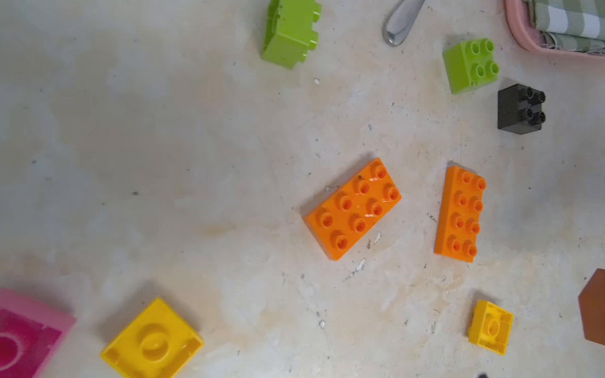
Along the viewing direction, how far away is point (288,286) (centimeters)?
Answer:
20.4 cm
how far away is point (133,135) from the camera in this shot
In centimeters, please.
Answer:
18.1 cm
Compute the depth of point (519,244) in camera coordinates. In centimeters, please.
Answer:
28.1 cm
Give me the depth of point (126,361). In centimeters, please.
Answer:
16.5 cm
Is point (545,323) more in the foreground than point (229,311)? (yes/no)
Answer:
no
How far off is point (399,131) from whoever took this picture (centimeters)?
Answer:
24.2 cm
